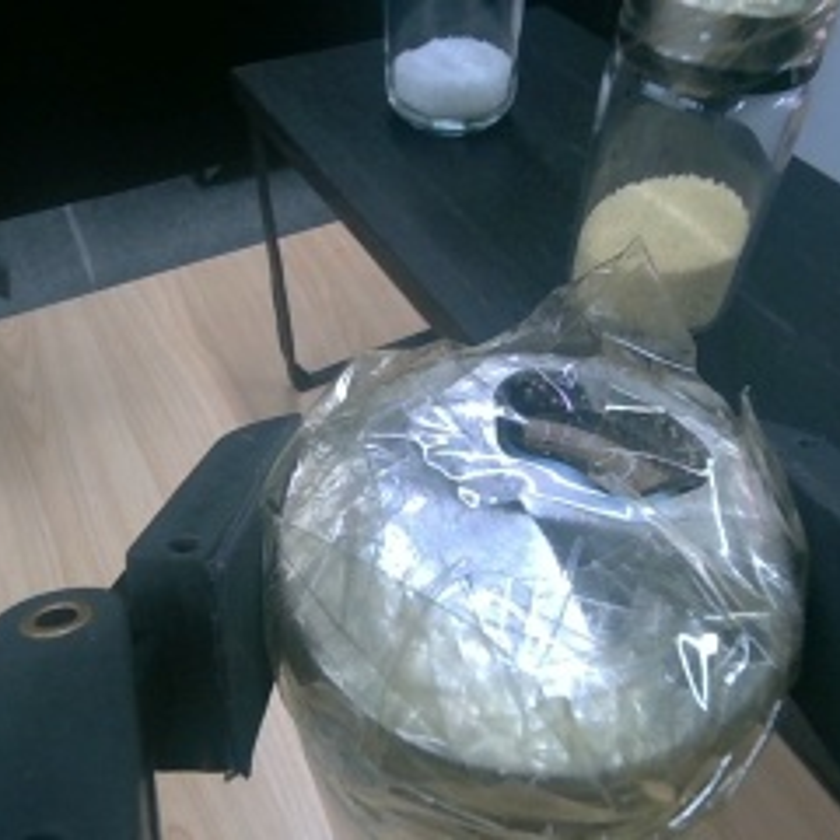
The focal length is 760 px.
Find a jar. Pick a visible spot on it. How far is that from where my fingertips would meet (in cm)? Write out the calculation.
Where the fingertips would meet: at (506, 479), depth ≈ 11.2 cm
Jar: at (712, 64), depth ≈ 20.0 cm
Ahead = object depth − fingertip depth = 20.0 − 11.2 = 8.8 cm
Right of the fingertips ≈ 6.1 cm
Down from the fingertips ≈ -10.3 cm
Total distance = √(ahead² + right² + down²) = √(8.8² + 6.1² + (-10.3)²) = 14.9 cm
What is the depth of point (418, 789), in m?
0.068
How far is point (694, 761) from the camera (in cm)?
6.7
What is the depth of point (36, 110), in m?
1.447
